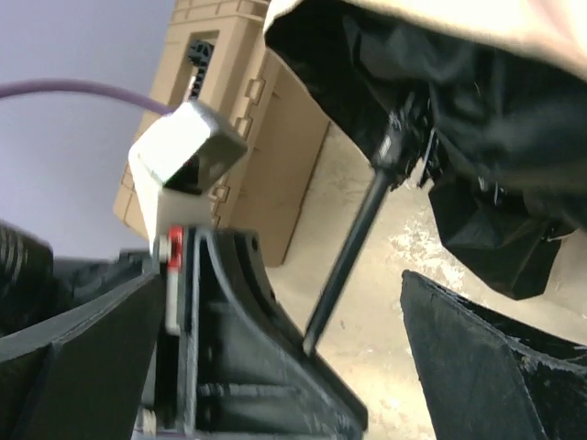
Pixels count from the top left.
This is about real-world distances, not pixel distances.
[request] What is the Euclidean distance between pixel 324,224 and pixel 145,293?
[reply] 50.0cm.
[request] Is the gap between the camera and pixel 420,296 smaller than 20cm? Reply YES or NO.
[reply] YES.
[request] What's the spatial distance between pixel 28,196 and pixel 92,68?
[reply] 26.7cm.
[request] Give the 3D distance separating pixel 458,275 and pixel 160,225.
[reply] 37.1cm.
